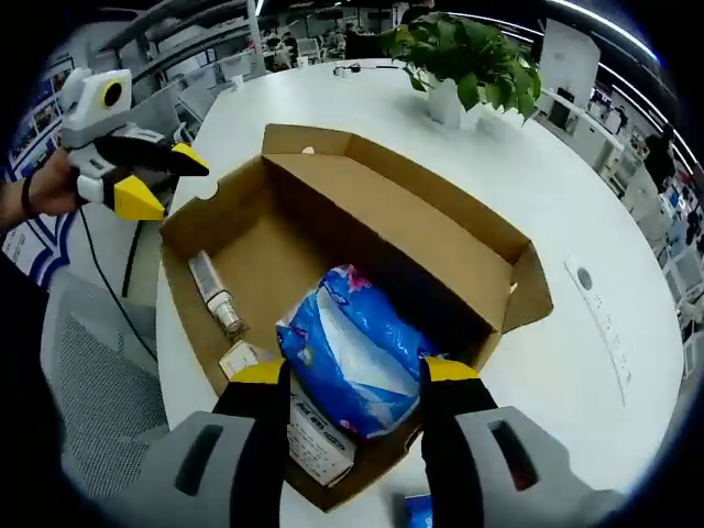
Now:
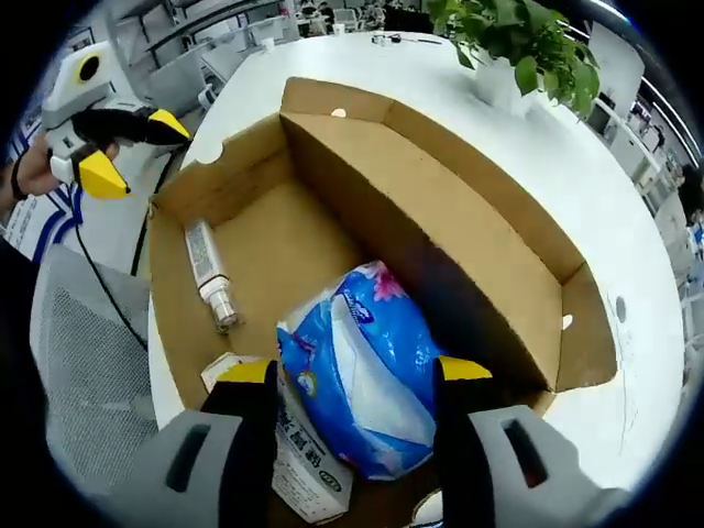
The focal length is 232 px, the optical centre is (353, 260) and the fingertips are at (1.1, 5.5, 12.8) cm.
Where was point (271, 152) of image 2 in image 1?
[256, 187]
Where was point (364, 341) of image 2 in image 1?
[345, 318]
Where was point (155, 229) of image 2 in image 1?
[164, 256]
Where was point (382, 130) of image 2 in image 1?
[344, 161]
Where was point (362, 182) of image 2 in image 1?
[330, 204]
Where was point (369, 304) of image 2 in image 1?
[344, 294]
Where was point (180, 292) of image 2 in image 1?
[192, 306]
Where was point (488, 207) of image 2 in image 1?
[436, 212]
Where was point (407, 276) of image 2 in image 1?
[373, 271]
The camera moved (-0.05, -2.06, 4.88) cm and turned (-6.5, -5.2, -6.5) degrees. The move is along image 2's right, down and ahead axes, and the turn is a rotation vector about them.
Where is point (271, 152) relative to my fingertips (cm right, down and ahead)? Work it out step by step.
Same point in image 1: (256, 187)
Lens distortion: large, but it has little effect on this depth
Without the rotation = (256, 187) rotated by (6.5, 5.2, 6.5) degrees = (286, 150)
Shift in x = 286 - 271 = 15 px
Pixels from centre = 286 - 353 = -67 px
Depth = (focal length · move right - pixels from centre · move ahead) / shift = (232 · (-0.05) - (-67) · 4.88) / 15 = (-11.6 - (-326.96)) / 15 = 315.36 / 15 = 21.0 cm
Right of the camera ≈ -8.4 cm
Down from the camera ≈ -11.1 cm
From the fingertips = (right, down, depth) - fingertips = (-8.4, -11.1, 21.0) - (1.1, 5.5, 12.8) = (-9.5, -16.6, 8.2) cm
If I closed now, would that point be between the fingertips? no
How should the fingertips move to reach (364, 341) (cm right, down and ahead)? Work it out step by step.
Same point in image 1: (345, 318)
Lens distortion: small
Without the rotation = (345, 318) rotated by (6.5, 5.2, 6.5) degrees = (361, 291)
Shift in y = 291 - 341 = -50 px
Pixels from centre = 291 - 260 = 31 px
Depth = (focal length · move down - pixels from centre · move ahead) / shift = (232 · (-2.06) - 31 · 4.88) / (-50) = (-477.92 - 151.28) / (-50) = -629.2 / (-50) = 12.6 cm
Right of the camera ≈ 0.6 cm
Down from the camera ≈ 4.6 cm
From the fingertips = (right, down, depth) - fingertips = (0.6, 4.6, 12.6) - (1.1, 5.5, 12.8) = (-0.5, -0.9, -0.2) cm
If I closed now, would that point be between the fingertips? yes
